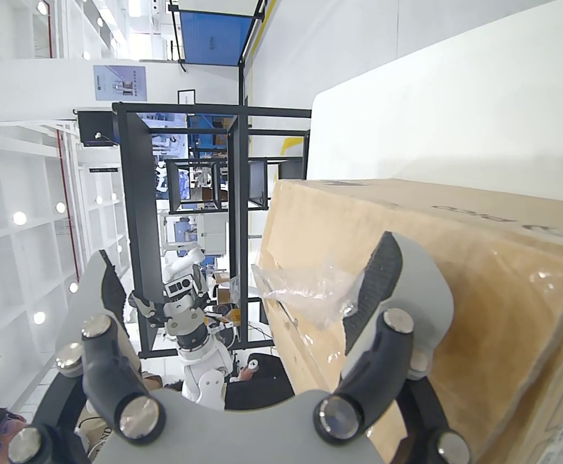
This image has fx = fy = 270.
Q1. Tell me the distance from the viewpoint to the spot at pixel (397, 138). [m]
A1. 0.359 meters

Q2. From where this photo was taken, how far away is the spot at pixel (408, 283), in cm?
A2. 8.3 centimeters

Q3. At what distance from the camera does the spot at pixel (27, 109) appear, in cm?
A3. 260.7 centimeters

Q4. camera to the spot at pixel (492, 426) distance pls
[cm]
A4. 8.3 centimeters

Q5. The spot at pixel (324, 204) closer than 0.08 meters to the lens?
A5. No

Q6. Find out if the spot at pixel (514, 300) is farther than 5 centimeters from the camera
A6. Yes

